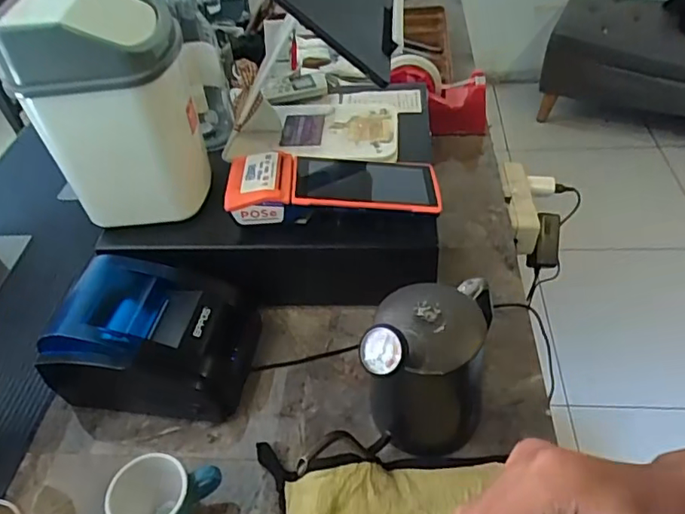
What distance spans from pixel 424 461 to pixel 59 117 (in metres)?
0.441

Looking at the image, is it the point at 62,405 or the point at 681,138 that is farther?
the point at 681,138

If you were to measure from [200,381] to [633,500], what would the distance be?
371 mm

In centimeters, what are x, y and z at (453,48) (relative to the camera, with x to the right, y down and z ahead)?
(21.3, -40.0, 106.0)

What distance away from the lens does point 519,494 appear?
9.17 inches

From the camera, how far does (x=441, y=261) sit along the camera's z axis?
677 millimetres

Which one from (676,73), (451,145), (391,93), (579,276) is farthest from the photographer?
(676,73)

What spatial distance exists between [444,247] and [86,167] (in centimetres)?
40.9

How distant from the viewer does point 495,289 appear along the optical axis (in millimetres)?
632

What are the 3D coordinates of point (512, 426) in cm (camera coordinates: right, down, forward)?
(15.7, 15.7, 51.1)

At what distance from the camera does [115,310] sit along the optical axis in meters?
0.564

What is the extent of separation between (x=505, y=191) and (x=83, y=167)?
52.9cm

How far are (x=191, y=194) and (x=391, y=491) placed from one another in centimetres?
34.6

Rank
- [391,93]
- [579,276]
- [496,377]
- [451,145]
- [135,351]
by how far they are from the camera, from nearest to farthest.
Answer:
[135,351] < [496,377] < [391,93] < [451,145] < [579,276]

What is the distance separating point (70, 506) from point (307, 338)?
0.267 meters

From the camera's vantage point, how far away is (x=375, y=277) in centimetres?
60.0

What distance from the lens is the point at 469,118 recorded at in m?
0.857

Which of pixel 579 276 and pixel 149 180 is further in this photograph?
pixel 579 276

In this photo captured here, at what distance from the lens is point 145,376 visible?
0.494m

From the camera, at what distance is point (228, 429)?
0.533 m

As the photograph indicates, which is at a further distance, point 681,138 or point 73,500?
point 681,138

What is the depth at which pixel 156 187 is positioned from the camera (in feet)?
1.793

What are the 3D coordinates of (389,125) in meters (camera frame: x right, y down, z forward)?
(0.056, -0.159, 0.666)
